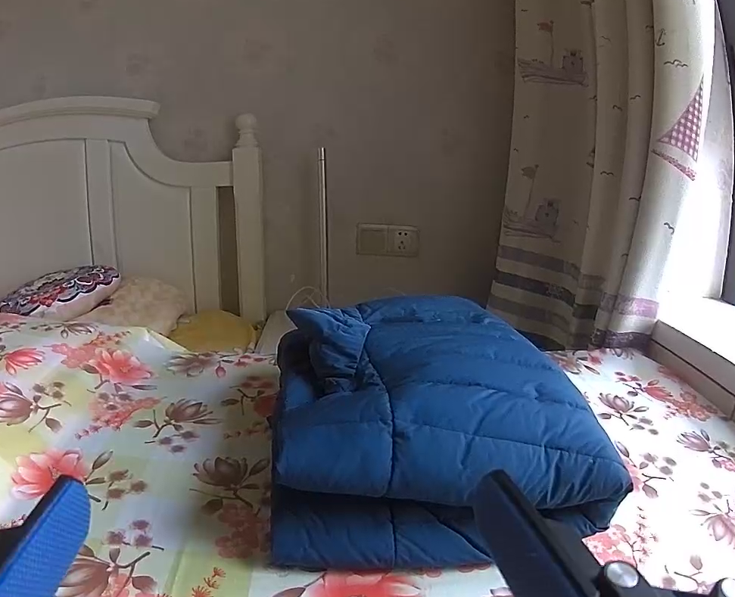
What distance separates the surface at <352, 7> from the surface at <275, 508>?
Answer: 127.6 centimetres.
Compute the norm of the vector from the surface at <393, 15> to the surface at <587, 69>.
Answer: 55.7 centimetres.
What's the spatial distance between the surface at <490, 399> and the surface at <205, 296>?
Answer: 109.8 centimetres.
